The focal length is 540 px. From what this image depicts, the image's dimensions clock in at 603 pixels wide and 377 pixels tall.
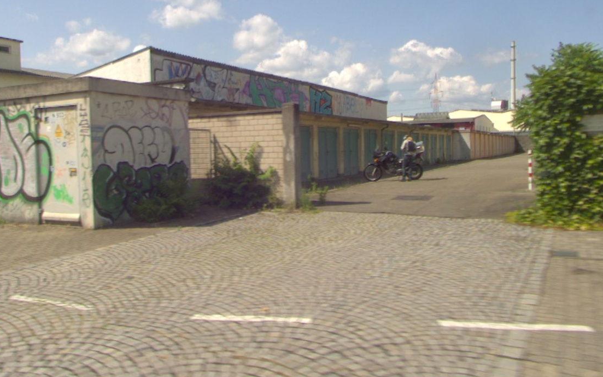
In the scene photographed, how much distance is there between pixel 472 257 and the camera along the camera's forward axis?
7225mm

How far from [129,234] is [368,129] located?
1905 centimetres

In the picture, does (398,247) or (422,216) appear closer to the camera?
(398,247)

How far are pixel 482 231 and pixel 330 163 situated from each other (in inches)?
530

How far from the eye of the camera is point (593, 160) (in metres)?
9.51

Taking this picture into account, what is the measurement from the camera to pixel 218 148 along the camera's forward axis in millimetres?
12938

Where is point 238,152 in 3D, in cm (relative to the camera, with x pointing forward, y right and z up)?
(1275, -152, 84)

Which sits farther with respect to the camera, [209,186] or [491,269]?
[209,186]

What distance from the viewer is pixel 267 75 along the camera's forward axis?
2699cm

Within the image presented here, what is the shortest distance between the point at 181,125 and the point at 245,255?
5.16 meters

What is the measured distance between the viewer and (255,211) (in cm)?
1174

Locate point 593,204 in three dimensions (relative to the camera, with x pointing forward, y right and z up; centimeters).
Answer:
(959, 487, -24)

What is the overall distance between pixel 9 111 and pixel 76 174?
2.18 m

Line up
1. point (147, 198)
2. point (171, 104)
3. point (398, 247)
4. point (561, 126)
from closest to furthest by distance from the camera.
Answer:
point (398, 247) < point (561, 126) < point (147, 198) < point (171, 104)

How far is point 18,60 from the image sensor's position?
38.7 meters

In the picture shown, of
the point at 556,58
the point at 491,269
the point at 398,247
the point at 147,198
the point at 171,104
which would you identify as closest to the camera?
the point at 491,269

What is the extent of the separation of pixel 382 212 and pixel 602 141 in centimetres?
402

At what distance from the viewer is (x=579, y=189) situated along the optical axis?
377 inches

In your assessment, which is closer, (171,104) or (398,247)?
(398,247)

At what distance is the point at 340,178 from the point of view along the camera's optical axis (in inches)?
870

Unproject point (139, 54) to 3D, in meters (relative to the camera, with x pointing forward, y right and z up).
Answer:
(19.35, -6.03, 4.79)

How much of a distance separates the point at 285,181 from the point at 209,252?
4.66 metres

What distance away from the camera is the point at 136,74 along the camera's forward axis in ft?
63.9
